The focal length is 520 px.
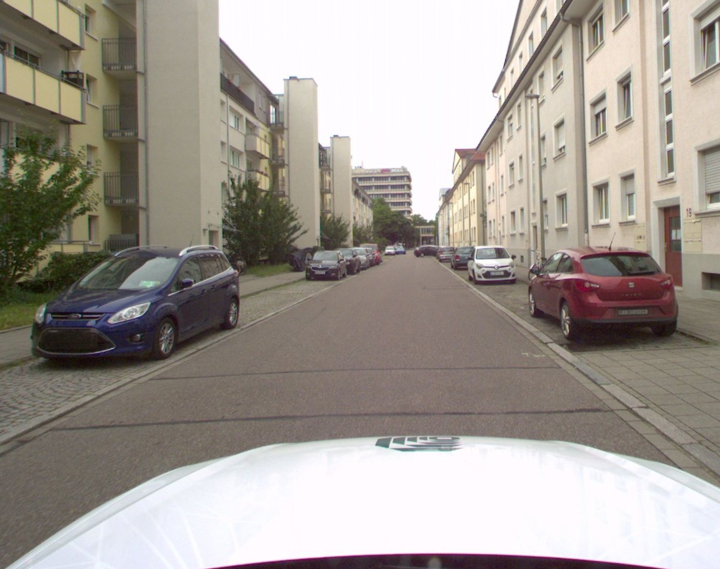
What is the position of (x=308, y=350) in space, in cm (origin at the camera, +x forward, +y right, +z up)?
(783, -72, -94)

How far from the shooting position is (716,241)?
34.4 ft

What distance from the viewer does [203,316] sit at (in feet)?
31.6

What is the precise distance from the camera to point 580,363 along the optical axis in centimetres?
618

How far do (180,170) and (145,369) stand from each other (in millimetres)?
15999

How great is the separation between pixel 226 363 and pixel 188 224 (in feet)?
51.8

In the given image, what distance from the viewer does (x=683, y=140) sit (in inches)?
455

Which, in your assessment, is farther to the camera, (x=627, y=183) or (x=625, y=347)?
(x=627, y=183)

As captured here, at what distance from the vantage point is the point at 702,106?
10.7 m

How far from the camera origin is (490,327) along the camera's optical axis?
30.3 ft

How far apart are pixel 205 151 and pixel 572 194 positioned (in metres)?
15.2

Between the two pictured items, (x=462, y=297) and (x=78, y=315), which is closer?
(x=78, y=315)

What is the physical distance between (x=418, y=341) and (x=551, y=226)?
17.1 meters

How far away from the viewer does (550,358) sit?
6.61m

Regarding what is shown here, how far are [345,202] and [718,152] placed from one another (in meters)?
60.1

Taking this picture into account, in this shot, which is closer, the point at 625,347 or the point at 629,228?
the point at 625,347

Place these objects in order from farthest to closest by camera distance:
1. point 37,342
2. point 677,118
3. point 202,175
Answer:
point 202,175, point 677,118, point 37,342

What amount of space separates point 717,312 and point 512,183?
2502 centimetres

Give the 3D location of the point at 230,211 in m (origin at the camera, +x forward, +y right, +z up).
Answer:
(36.55, -8.79, 5.06)

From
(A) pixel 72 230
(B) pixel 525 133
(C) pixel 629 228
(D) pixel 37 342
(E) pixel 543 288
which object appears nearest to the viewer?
(D) pixel 37 342

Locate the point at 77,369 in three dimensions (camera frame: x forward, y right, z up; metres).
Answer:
(7.41, -3.72, -1.09)

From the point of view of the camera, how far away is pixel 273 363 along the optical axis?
7103mm

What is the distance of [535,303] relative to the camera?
1009cm
